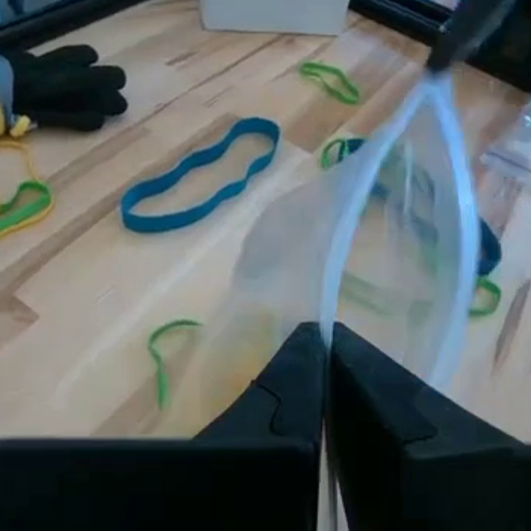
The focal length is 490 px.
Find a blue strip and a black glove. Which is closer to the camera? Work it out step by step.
Blue strip: pixel (142, 223), depth ≈ 33.8 cm
Black glove: pixel (65, 90), depth ≈ 37.5 cm
Comparison: 33.8 < 37.5
Closer: blue strip
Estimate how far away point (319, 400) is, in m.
0.07
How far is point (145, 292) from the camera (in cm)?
31.1
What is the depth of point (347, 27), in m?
0.58
